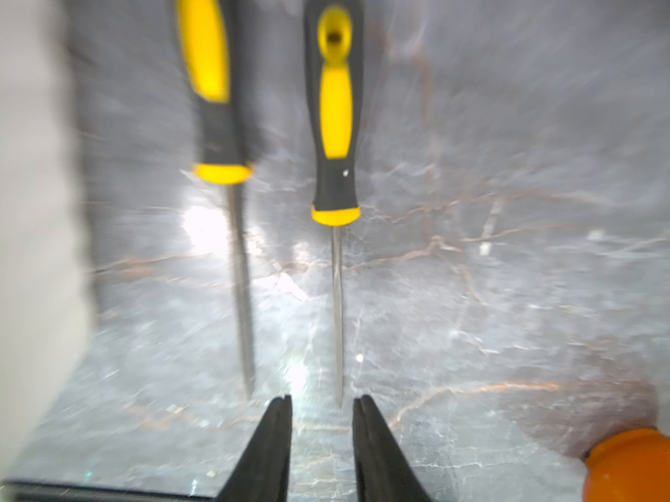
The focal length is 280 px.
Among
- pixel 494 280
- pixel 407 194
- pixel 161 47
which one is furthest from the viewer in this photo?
pixel 494 280

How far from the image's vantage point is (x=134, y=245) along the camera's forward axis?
0.10 m

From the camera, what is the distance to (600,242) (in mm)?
129

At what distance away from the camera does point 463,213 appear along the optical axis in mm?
115

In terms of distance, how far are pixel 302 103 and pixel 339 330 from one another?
95 mm

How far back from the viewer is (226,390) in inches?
5.90

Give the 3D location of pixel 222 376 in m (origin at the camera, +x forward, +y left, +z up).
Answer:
(0.144, 0.059, -0.061)

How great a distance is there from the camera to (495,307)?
141mm

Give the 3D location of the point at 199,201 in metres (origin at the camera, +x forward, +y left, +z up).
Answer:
(0.101, 0.050, 0.017)

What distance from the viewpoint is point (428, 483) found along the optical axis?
0.22 m

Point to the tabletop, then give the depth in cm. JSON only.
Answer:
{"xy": [537, 173], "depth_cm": 11.0}

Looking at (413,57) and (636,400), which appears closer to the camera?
(413,57)

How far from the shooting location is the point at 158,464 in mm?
176

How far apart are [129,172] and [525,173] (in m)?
0.14

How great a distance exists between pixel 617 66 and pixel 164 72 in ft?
0.47

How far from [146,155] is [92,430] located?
0.525ft

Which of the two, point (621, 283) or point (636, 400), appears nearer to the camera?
point (621, 283)

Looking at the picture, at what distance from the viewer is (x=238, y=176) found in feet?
0.29
